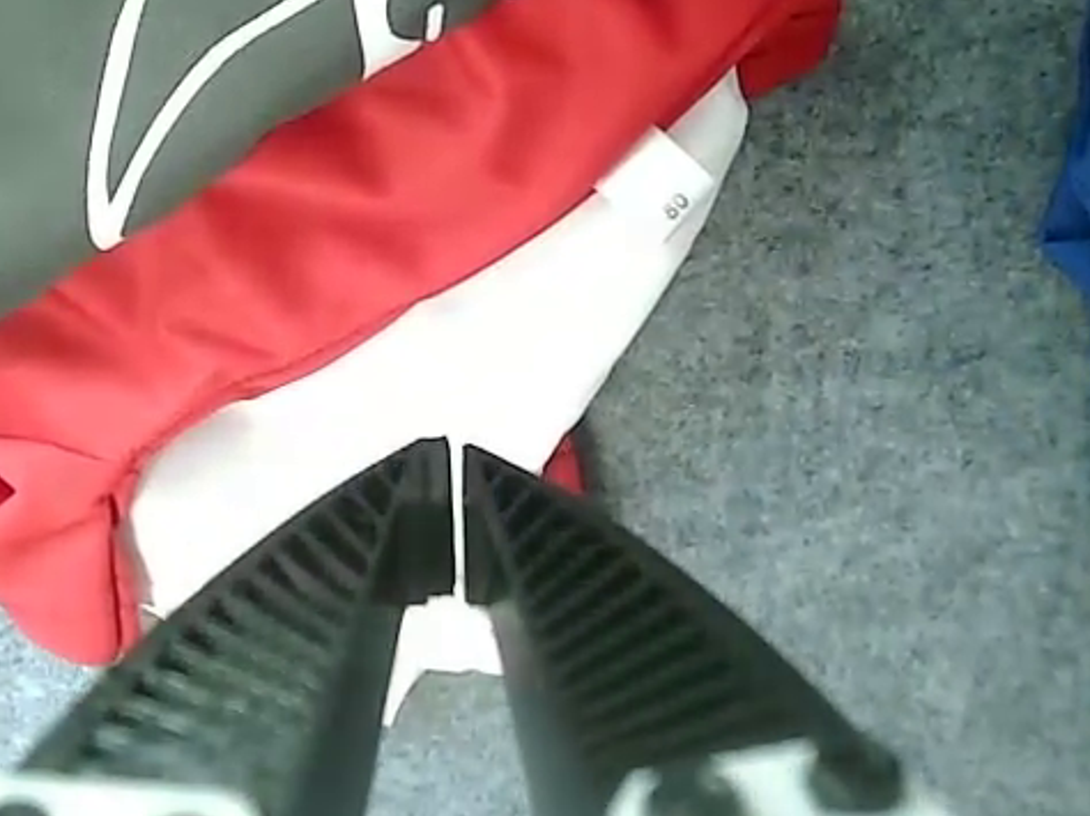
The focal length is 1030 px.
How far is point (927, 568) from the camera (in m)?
0.23
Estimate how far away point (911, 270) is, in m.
0.22
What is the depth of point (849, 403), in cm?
22.7
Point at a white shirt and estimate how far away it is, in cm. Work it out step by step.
Location: (472, 345)
Endpoints: (145, 592), (700, 230)
Size in pixels = √((700 - 145)² + (592 - 230)²) = 663 px
Actual size ≈ 12.7 cm
Depth = focal length × actual size / size in pixels = 1030 × 12.7 / 663 = 19.7 cm
